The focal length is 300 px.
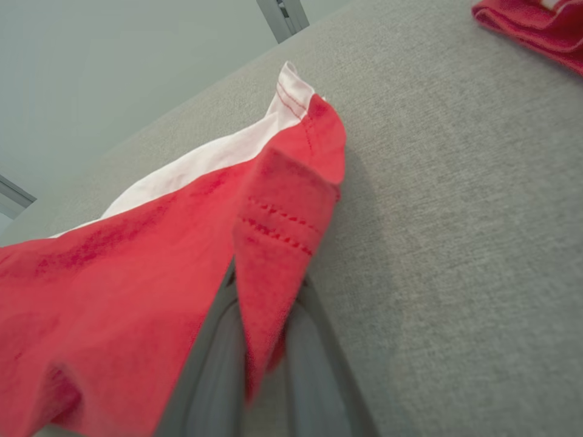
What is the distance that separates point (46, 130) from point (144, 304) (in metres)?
0.947

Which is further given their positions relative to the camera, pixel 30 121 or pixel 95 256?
pixel 30 121

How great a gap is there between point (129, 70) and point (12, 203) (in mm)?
650

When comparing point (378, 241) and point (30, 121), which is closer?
point (378, 241)

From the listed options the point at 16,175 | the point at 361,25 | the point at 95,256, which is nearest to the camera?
the point at 95,256

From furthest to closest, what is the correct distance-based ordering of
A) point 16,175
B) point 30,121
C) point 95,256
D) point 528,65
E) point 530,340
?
1. point 16,175
2. point 30,121
3. point 95,256
4. point 528,65
5. point 530,340

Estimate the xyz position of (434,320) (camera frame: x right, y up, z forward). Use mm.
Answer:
(48, -34, 106)

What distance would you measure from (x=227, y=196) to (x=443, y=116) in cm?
11.2

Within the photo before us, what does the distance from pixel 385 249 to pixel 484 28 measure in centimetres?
14.5

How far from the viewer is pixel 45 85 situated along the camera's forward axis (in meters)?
0.681

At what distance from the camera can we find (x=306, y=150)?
14.6cm

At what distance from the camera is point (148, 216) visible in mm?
168

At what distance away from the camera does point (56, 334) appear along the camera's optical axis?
14.4 centimetres

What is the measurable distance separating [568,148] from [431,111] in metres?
0.056

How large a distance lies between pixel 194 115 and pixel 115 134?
0.652 meters

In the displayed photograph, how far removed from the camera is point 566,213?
0.346ft

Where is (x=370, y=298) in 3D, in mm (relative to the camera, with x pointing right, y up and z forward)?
(30, -31, 118)

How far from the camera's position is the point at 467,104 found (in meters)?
0.147

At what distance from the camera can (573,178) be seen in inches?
4.33

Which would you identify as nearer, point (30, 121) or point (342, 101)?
point (342, 101)

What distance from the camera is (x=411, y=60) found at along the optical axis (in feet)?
0.605

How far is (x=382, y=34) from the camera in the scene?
0.716 ft

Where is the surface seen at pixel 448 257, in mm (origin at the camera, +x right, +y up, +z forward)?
(56, -14, 114)
